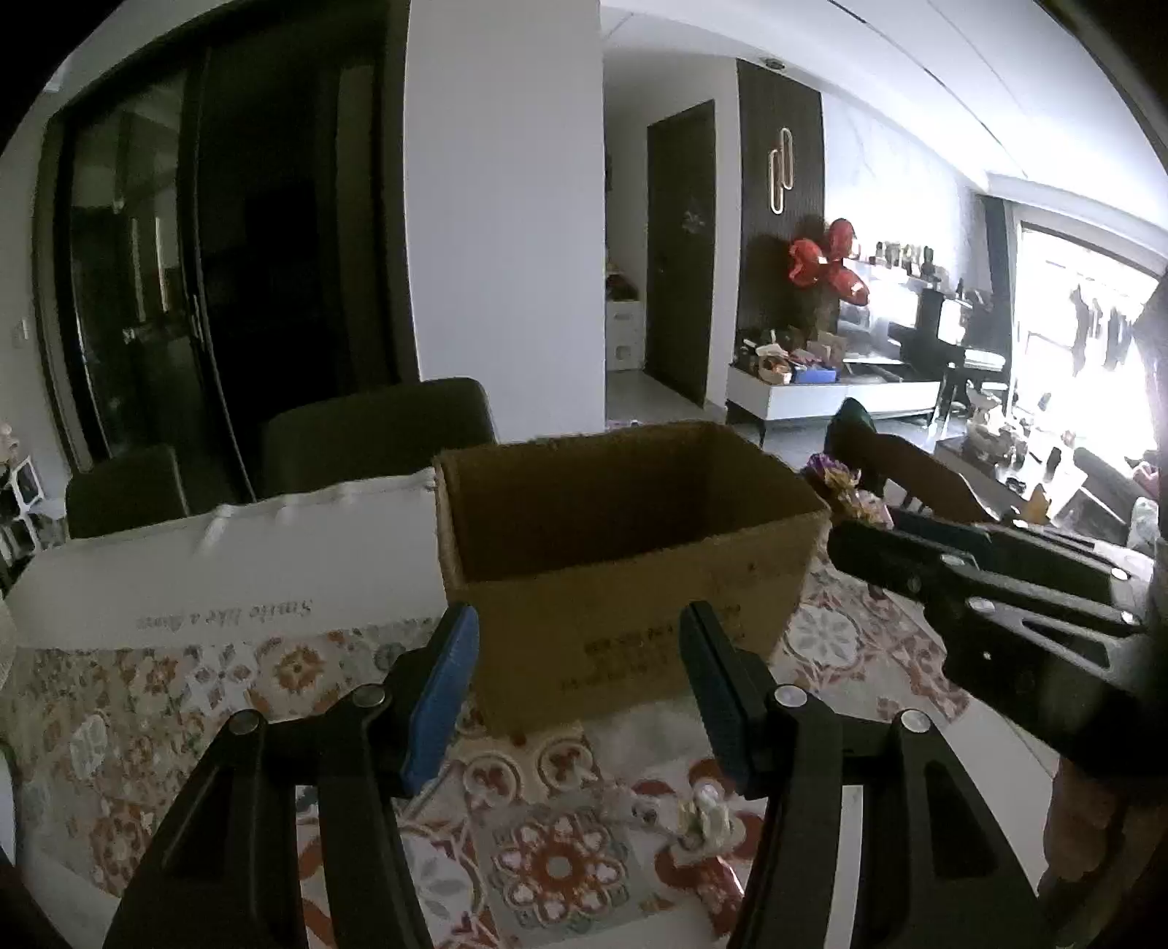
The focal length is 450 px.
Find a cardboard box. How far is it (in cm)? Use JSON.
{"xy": [577, 545], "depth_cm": 38.1}
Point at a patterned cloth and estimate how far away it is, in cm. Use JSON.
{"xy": [517, 855], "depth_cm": 20.2}
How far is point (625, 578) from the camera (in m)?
0.217
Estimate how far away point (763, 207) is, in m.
1.977
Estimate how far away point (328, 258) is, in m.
1.119
